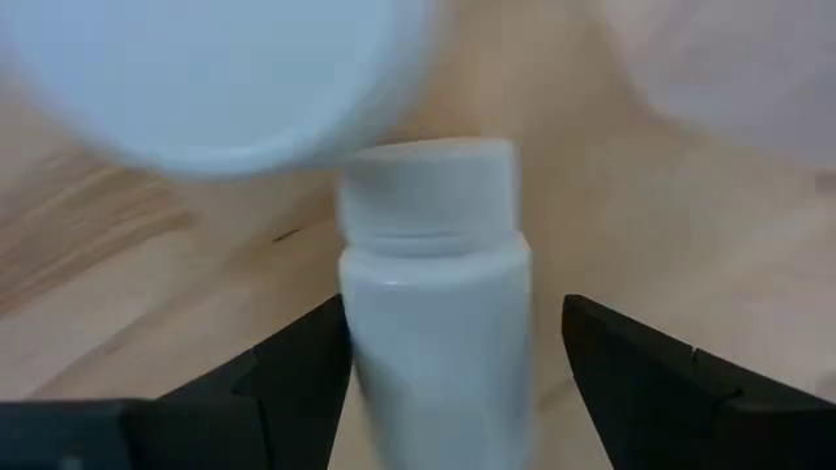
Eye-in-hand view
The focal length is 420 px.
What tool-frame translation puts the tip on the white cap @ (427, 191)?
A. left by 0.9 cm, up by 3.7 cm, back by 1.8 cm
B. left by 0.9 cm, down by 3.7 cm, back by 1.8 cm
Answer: A. left by 0.9 cm, up by 3.7 cm, back by 1.8 cm
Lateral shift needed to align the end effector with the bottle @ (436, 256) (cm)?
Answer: Left by 0.7 cm
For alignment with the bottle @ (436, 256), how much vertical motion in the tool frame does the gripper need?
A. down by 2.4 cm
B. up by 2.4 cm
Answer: B. up by 2.4 cm
